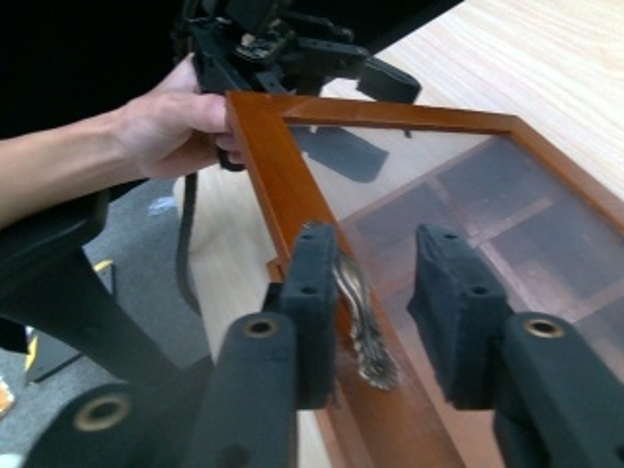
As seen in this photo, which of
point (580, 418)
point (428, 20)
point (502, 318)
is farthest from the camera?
point (428, 20)

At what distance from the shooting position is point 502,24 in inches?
17.10

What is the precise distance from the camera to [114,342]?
49.0cm

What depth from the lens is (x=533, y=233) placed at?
199 mm

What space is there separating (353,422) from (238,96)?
17.1 centimetres

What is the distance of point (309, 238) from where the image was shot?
9.6 cm

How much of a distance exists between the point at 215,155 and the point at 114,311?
0.251 meters

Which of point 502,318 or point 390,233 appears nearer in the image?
point 502,318

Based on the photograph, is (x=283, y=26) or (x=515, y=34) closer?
(x=283, y=26)

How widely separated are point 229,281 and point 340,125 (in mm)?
206

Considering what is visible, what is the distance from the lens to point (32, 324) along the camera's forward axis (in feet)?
1.425

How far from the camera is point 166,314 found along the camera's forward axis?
4.282ft

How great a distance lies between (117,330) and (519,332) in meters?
0.499

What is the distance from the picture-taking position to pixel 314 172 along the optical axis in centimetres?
18.8

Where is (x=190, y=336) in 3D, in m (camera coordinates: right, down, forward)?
(-0.344, 0.291, 1.226)

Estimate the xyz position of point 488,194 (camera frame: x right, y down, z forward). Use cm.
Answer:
(9.3, -2.1, 21.8)

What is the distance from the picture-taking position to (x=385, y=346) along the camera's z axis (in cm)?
10.7

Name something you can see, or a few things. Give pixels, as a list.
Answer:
- glass lid (472, 225)
